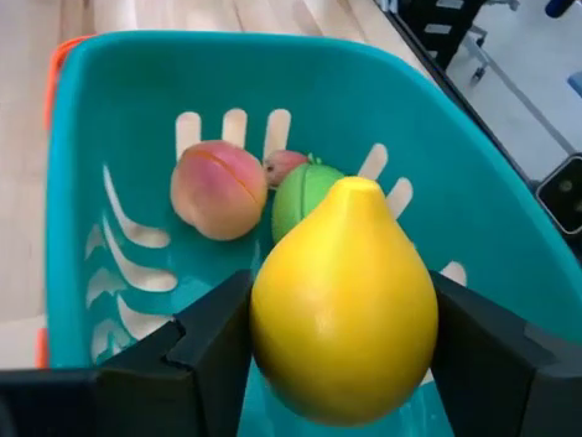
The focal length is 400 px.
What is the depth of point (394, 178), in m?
0.239
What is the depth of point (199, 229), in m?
0.244
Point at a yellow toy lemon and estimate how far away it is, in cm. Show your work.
Position in the image: (346, 316)
Edge pixels: (292, 230), (394, 408)
Apparent size = √((394 - 292)² + (408 - 230)²) = 205 px
Real size ≈ 4.4 cm
Depth = focal length × real size / apparent size = 400 × 4.4 / 205 = 8.6 cm
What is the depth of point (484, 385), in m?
0.073
